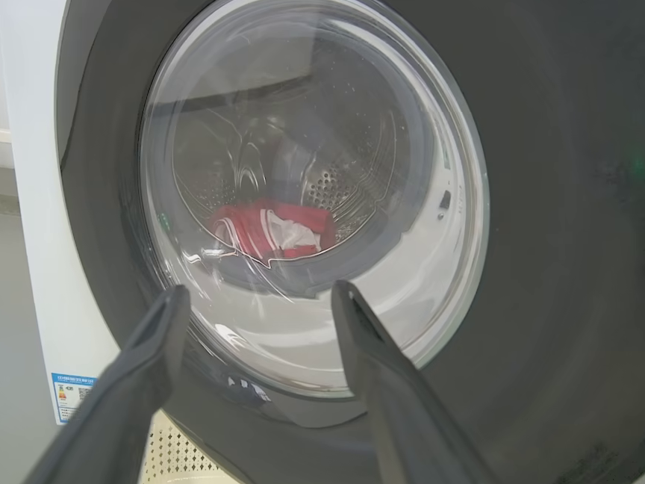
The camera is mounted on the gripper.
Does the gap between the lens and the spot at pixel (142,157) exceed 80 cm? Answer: no
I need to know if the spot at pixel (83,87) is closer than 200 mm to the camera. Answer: no
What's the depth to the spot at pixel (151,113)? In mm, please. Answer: 320 mm
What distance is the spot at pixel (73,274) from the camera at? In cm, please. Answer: 36.9 cm
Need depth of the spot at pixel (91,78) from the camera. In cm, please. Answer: 27.2 cm
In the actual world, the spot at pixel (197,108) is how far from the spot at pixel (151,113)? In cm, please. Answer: 4.7 cm
